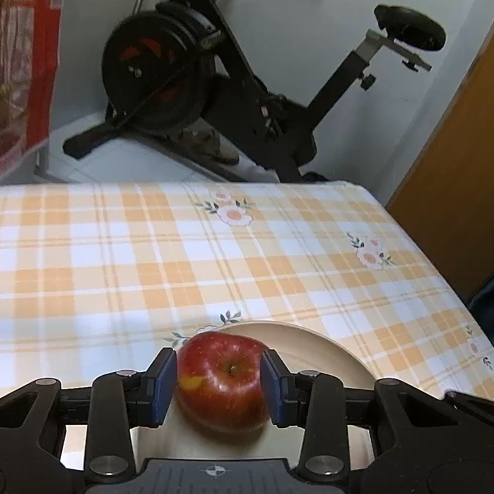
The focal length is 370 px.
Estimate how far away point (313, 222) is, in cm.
42.8
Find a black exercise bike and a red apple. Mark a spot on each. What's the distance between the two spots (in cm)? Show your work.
Black exercise bike: at (160, 77), depth ≈ 109.2 cm
Red apple: at (217, 388), depth ≈ 19.2 cm
Difference across the image ≈ 73.9 cm
Depth difference = 109.2 − 19.2 = 90.0 cm
Straight-line distance = √(difference across the image² + depth difference²) = √(73.9² + 90.0²) = 116.5 cm
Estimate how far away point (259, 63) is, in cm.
118.7
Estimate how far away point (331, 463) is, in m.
0.060
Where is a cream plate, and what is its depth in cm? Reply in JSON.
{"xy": [304, 349], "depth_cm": 27.3}
